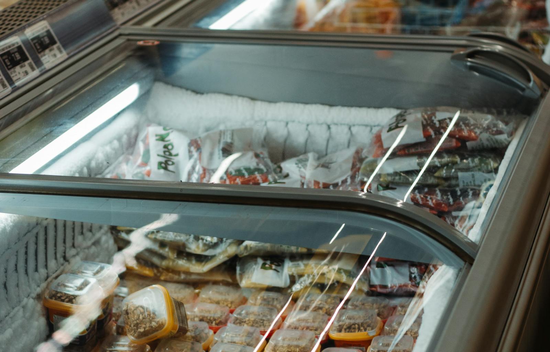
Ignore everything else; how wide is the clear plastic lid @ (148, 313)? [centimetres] roughly 8.8 cm
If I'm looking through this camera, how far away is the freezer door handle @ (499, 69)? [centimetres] The camera is 153.3 cm from the freezer door handle @ (499, 69).
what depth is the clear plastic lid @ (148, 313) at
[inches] It's 45.5 in away.
